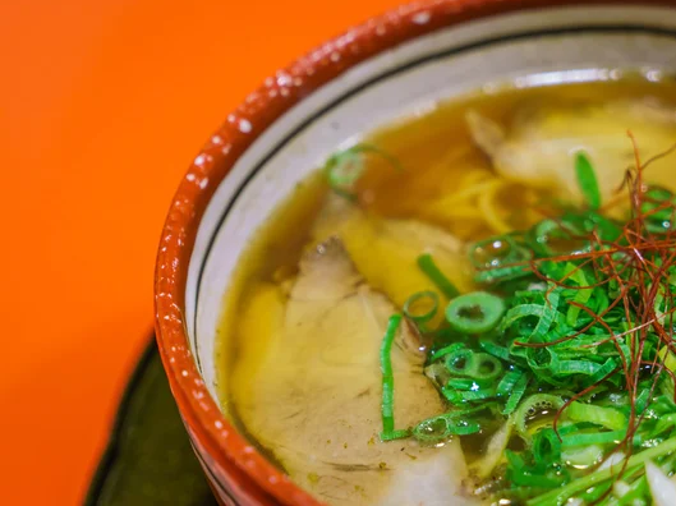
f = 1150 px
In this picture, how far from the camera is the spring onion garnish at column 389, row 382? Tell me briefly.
I'd say 25.2 centimeters.
